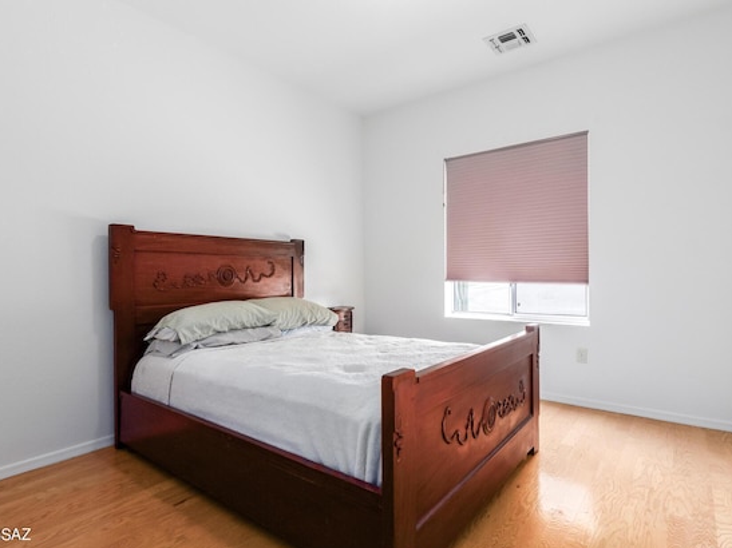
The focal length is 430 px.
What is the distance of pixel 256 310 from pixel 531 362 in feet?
5.50

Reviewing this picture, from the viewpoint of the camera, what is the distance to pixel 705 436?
8.90ft

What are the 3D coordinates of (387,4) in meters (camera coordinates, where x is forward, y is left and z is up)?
(2.62, -0.13, 1.64)

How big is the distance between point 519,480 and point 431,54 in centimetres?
288

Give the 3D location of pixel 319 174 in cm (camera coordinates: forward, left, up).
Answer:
(396, 44, 92)

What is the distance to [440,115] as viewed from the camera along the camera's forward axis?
393cm

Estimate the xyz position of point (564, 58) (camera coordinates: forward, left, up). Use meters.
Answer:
(3.31, -1.48, 1.63)

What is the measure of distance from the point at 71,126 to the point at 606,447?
3.54 meters

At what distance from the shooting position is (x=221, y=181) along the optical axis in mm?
3116

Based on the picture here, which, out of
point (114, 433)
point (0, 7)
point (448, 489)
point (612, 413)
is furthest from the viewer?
point (612, 413)

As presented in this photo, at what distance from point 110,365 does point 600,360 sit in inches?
130

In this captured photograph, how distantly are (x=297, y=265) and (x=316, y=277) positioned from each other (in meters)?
0.36

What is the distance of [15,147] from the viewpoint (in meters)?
2.10

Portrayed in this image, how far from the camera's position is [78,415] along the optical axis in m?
2.36

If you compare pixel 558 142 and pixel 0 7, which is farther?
pixel 558 142

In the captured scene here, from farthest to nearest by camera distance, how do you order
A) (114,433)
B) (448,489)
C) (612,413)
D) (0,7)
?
(612,413) → (114,433) → (0,7) → (448,489)

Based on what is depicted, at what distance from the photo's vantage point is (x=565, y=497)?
1.95m

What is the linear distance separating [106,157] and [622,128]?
3405 mm

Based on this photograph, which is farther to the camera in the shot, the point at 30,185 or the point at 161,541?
the point at 30,185

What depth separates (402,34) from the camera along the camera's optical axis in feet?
9.67

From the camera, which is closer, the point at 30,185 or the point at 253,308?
the point at 30,185

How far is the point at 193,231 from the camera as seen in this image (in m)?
2.92

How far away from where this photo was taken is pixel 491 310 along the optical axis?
3854 mm
